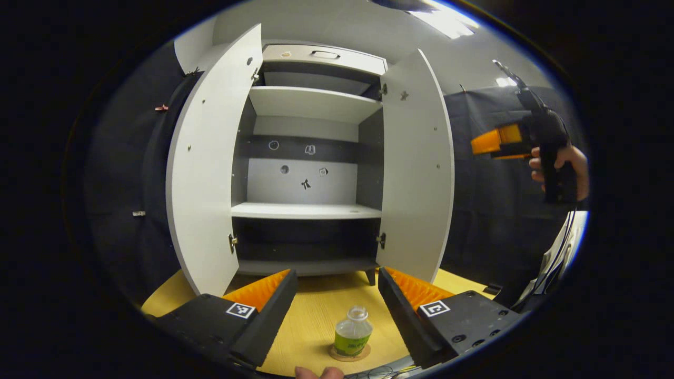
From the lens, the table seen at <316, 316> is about 38.9cm away.
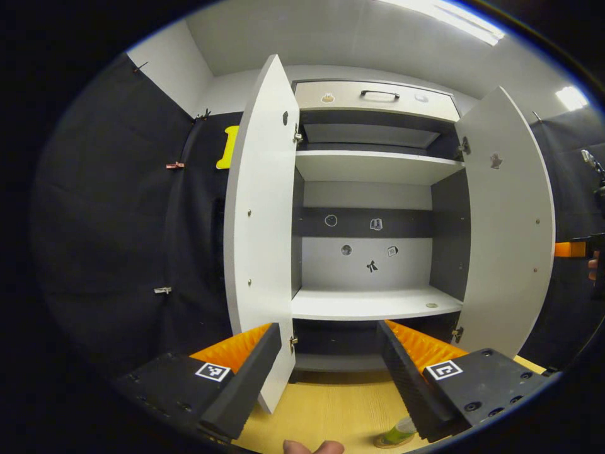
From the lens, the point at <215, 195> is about 96.4cm away.
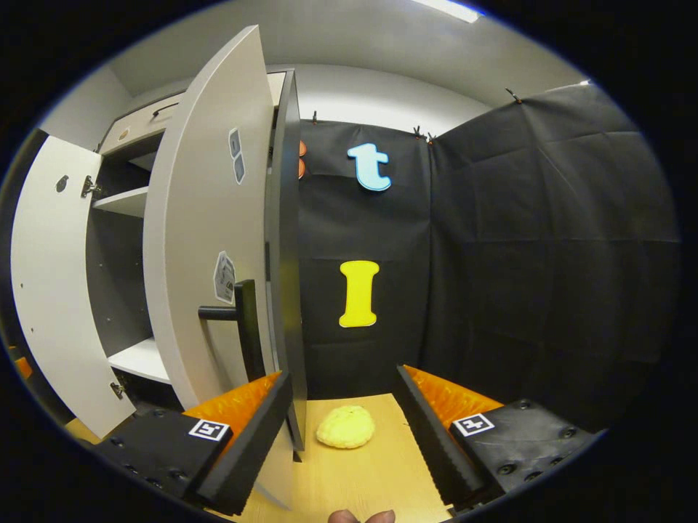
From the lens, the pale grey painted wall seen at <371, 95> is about 107.0cm away.
